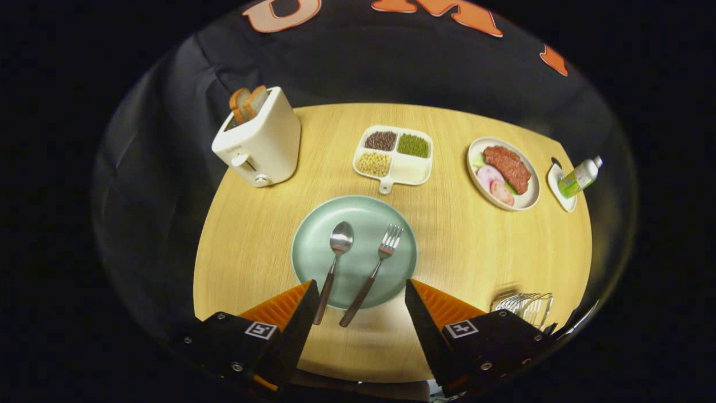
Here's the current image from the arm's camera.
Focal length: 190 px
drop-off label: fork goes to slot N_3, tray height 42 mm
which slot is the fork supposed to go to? the fork should go to slot N_3.
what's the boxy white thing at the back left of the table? that's a toaster.
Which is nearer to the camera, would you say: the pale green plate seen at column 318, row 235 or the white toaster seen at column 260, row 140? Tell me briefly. The white toaster is the nearer one.
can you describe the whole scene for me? a rounded table is set with a green plate holding a spoon and a fork, with a toaster with bread in it at the back left. there's also a divided dish of small beans or grains, a dish with what looks like red meat and some garnish, a small bottle on the right and a metal wire rack near the front. two gripper fingers reach in from the bottom, and there's a dark backdrop with orange letters behind the table.
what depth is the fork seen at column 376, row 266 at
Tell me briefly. Around 28.9 centimeters.
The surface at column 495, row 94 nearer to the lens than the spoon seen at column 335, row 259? No.
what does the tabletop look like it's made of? it looks like light-coloured wood, or something with a wood-grain finish.
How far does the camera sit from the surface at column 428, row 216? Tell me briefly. About 32.6 centimeters from the camera.
